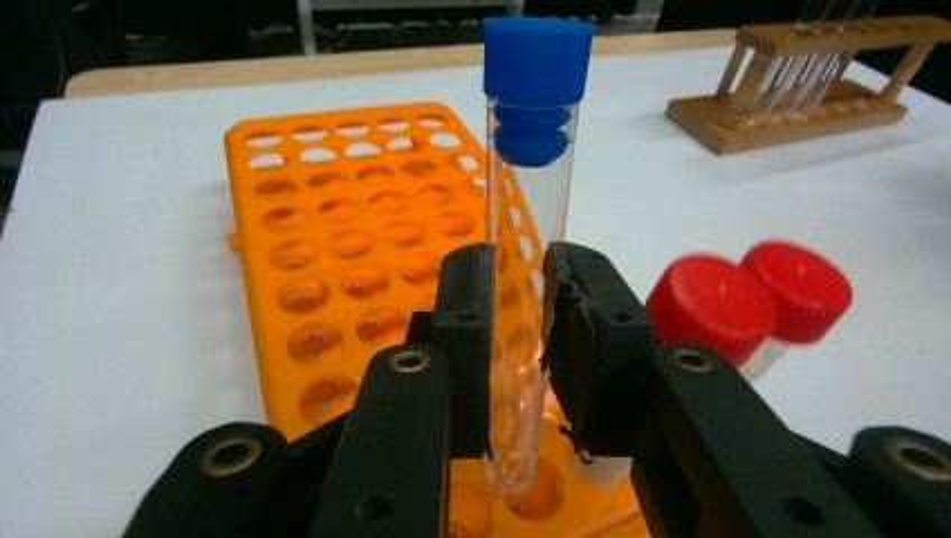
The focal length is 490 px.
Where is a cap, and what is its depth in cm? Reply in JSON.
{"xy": [810, 288], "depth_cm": 9.5}
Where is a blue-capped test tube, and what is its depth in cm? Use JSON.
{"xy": [537, 48], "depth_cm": 6.0}
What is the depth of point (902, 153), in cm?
41.9
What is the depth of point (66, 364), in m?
0.200
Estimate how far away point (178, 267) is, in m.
0.242
